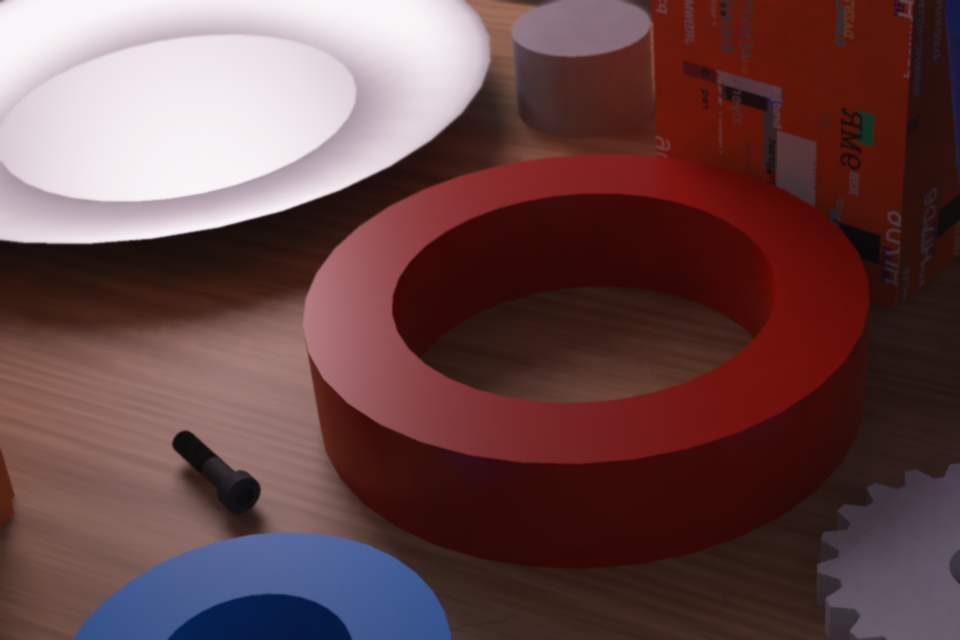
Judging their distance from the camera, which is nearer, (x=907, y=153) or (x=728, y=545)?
(x=728, y=545)

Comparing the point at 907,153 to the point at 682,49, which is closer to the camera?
the point at 907,153

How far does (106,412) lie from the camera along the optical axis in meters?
0.366

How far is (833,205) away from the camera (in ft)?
1.212

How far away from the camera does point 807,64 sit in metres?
0.357

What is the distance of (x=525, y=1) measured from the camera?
241.6 centimetres

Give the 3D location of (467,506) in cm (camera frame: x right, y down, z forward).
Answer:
(-0.2, 3.3, 31.1)

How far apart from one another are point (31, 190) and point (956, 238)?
0.225 m

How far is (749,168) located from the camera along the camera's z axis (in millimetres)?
381

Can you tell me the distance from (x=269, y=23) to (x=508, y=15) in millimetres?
71

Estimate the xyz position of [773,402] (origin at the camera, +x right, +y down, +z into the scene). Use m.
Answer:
(0.052, 0.015, 0.309)

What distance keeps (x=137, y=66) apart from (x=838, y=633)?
0.291 metres

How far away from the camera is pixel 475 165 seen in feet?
1.450

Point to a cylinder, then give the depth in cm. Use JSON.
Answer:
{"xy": [583, 67], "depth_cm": 43.8}

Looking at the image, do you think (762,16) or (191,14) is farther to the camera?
(191,14)

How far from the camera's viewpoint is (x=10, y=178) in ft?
1.465

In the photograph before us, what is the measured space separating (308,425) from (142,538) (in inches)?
1.71

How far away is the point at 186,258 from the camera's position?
1.364 feet
